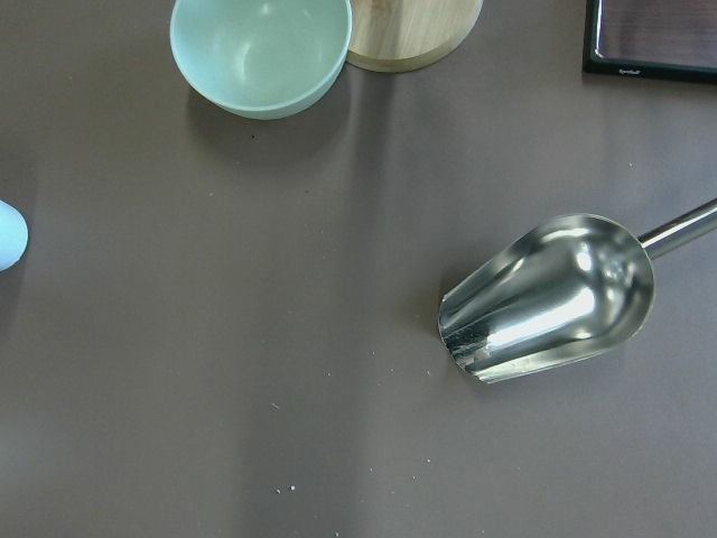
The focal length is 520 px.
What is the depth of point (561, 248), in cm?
36.1
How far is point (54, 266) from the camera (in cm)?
41.9
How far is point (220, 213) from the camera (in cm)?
41.7
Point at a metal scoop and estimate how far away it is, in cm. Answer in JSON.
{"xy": [548, 297], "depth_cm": 36.3}
